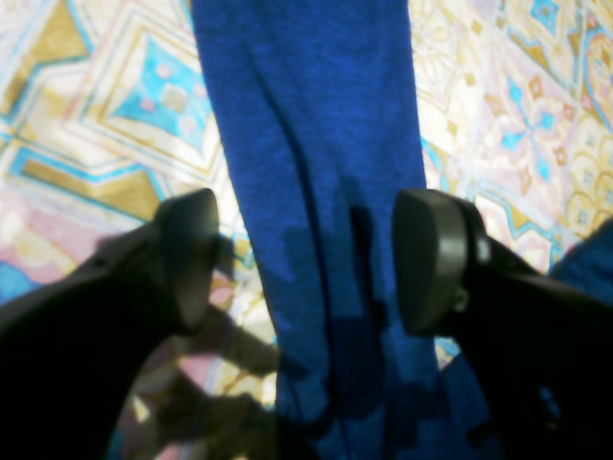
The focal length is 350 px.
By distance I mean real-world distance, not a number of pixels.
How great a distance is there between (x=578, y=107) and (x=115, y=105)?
301 millimetres

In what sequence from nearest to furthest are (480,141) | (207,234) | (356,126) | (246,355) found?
1. (207,234)
2. (246,355)
3. (356,126)
4. (480,141)

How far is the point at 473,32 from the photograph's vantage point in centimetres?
20.8

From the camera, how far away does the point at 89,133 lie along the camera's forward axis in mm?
112

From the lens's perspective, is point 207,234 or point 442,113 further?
point 442,113

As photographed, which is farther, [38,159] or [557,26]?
[557,26]

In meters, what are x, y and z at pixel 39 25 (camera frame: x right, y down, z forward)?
(-0.082, -0.063, 0.109)

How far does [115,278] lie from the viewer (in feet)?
0.23

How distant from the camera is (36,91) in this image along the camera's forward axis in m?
0.11

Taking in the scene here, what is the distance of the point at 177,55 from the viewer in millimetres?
126

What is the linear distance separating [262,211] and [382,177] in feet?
0.21

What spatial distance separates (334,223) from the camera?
0.15 m

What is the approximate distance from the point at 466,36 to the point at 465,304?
192 millimetres

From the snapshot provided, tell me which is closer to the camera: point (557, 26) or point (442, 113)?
point (442, 113)

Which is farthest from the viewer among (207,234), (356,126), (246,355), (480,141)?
(480,141)

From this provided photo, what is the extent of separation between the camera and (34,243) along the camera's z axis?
104mm

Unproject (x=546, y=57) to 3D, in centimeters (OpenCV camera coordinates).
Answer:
(16.9, -12.1, 23.8)

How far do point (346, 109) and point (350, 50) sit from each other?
0.03 meters

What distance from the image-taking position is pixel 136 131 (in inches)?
4.65

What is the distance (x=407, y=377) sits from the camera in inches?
6.07

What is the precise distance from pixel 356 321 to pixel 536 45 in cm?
23.3

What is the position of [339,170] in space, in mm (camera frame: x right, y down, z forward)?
(15, -26, 152)

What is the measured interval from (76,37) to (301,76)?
3.16 inches
